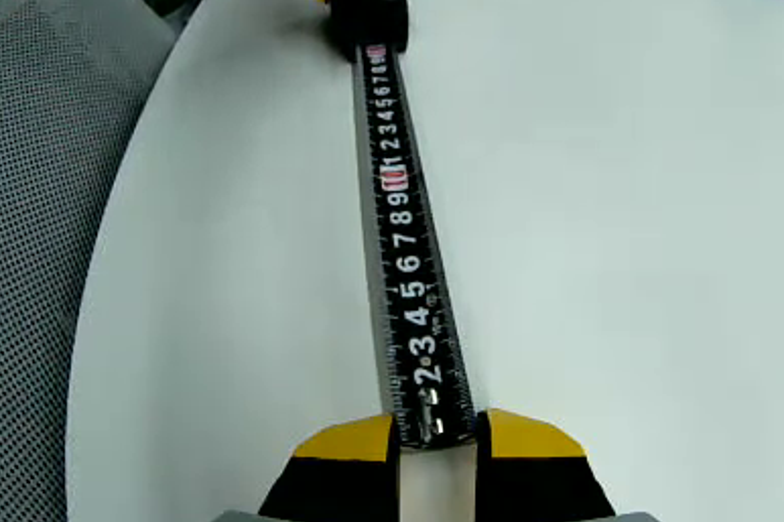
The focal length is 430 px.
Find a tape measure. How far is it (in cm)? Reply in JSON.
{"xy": [431, 405], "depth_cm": 11.6}
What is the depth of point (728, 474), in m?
0.101
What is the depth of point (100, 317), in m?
0.147
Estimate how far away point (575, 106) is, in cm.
20.6
